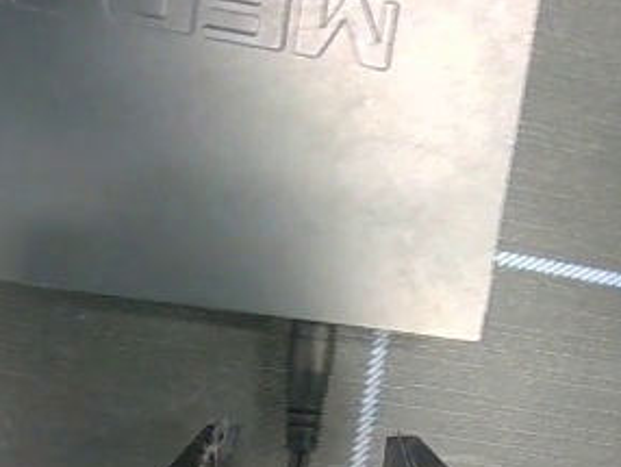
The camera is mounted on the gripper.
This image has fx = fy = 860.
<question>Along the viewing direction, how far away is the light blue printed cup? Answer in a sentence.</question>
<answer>This photo doesn't show any light blue printed cup.</answer>
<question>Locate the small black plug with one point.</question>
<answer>(309, 381)</answer>
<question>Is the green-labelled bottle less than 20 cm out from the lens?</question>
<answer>There isn't a green-labelled bottle in this view.</answer>
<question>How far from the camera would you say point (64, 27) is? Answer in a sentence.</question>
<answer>The z-distance from the camera to point (64, 27) is 14 cm.</answer>
